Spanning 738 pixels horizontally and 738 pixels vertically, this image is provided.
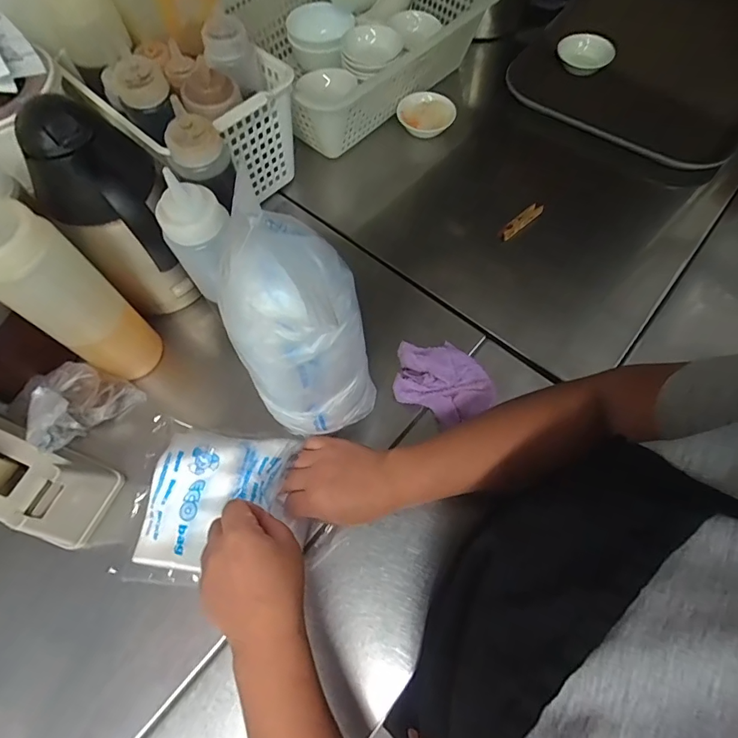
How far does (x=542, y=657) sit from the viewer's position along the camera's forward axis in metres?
0.19

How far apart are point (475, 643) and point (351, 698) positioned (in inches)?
8.44

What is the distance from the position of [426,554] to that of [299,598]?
0.516 ft

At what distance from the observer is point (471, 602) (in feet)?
0.81

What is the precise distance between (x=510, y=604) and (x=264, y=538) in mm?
178

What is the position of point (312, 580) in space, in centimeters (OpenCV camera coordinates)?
(-5.3, 19.9, 40.5)

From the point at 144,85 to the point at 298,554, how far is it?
0.47m

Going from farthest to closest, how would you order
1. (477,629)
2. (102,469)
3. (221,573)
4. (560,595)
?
(102,469)
(221,573)
(477,629)
(560,595)

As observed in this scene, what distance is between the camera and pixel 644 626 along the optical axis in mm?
177

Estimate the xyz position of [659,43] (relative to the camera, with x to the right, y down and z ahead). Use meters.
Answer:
(0.483, -0.541, 0.714)

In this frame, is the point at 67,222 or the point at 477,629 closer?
the point at 477,629

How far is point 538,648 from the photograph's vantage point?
0.639ft

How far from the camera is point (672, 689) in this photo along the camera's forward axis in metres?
0.16

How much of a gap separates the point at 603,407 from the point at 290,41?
28.48 inches

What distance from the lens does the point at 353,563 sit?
1.347ft

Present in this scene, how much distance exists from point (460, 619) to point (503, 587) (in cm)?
4.1

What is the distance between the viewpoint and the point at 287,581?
0.991ft

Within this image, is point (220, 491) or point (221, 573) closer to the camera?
point (221, 573)

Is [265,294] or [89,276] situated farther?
[89,276]

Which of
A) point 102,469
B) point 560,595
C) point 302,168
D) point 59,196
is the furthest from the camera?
point 302,168

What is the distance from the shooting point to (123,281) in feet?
1.54

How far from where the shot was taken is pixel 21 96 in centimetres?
42.4

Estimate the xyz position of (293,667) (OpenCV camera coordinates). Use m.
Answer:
(-0.048, 0.191, 0.275)
